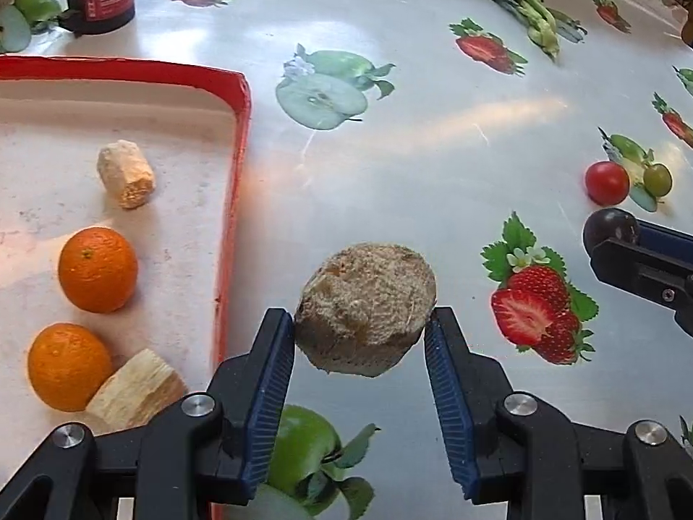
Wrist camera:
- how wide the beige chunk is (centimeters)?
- Side to side, the width of the beige chunk is about 3.3 centimeters.
